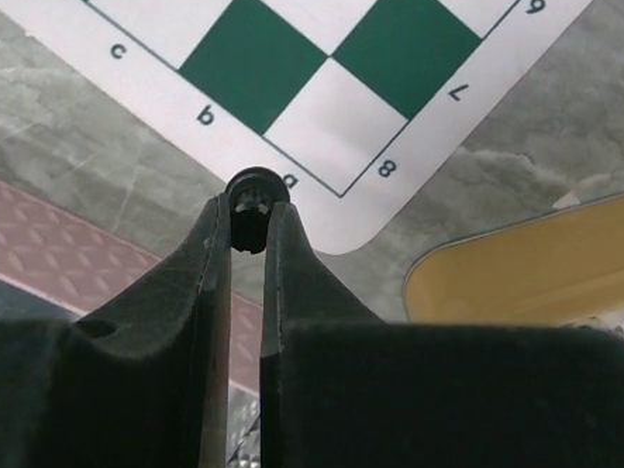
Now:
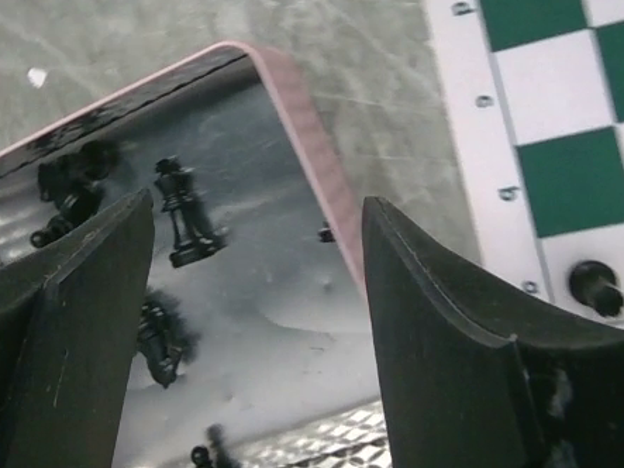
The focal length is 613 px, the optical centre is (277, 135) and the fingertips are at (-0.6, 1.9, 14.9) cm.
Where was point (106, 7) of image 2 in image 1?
out of view
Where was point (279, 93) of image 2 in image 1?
out of view
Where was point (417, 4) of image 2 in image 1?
out of view
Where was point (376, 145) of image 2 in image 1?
[65, 159]
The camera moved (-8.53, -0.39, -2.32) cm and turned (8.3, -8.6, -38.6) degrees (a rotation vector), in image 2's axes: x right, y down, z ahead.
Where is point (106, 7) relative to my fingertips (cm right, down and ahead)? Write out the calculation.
Same point in image 1: out of view, so can't triangulate
Estimated depth ~ 28.0 cm
Right of the camera = (x - centre x) * depth / focal length = (106 - 277) * 28.0 / 613 = -7.8 cm
Down from the camera = (y - centre y) * depth / focal length = (7 - 135) * 28.0 / 613 = -5.8 cm
From the fingertips = (right, down, depth) - fingertips = (-7.8, -5.8, 28.0) - (-0.6, 1.9, 14.9) = (-7.2, -7.7, 13.1) cm
Would the fingertips close on that exact spot? no
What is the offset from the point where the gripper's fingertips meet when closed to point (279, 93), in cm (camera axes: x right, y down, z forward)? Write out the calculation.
Same point in image 1: out of view, so can't triangulate
Estimated depth ~ 21.3 cm
Right of the camera = (x - centre x) * depth / focal length = (279 - 277) * 21.3 / 613 = 0.1 cm
Down from the camera = (y - centre y) * depth / focal length = (93 - 135) * 21.3 / 613 = -1.5 cm
From the fingertips = (right, down, depth) - fingertips = (0.1, -1.5, 21.3) - (-0.6, 1.9, 14.9) = (0.7, -3.4, 6.4) cm
Would the fingertips close on that exact spot? no
